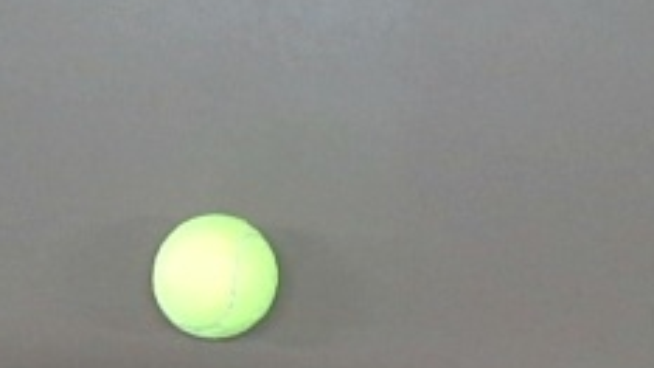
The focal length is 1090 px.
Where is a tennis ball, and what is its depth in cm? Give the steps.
Location: (217, 262)
Edges: (152, 276), (276, 276)
Apparent size = 276 - 152 = 124 px
True size ≈ 6.5 cm
Depth = focal length · true size / apparent size = 1090 · 6.5 / 124 = 57.1 cm
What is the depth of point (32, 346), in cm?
62.1
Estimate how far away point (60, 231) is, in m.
0.614
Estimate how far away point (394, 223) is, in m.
0.613
